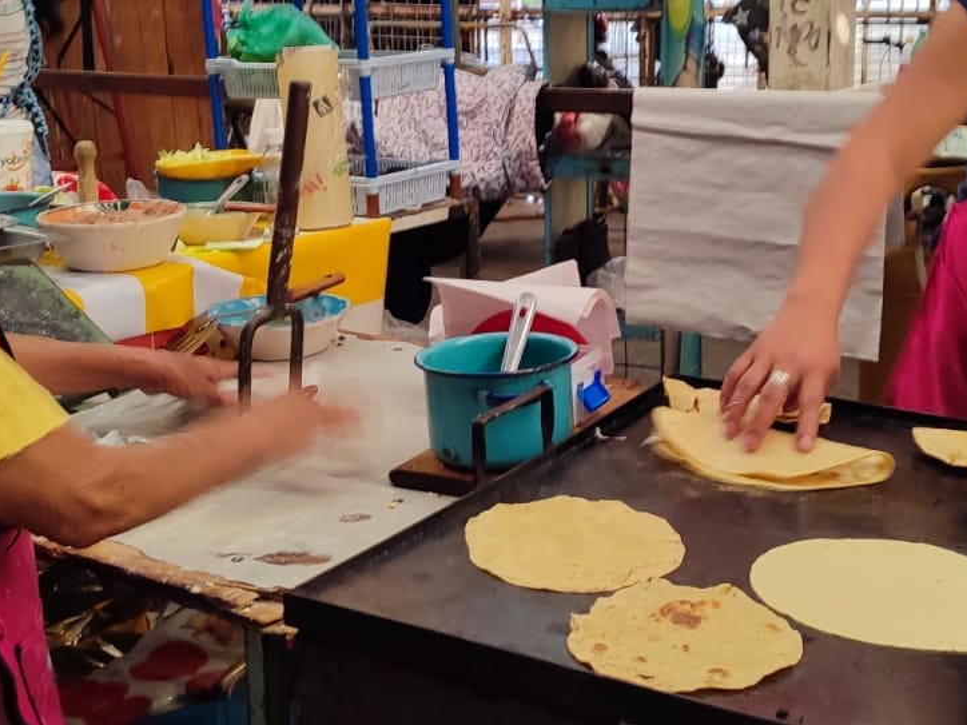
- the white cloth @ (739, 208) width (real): 42 cm
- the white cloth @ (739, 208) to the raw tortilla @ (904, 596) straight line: 123 cm
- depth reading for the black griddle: 119 cm
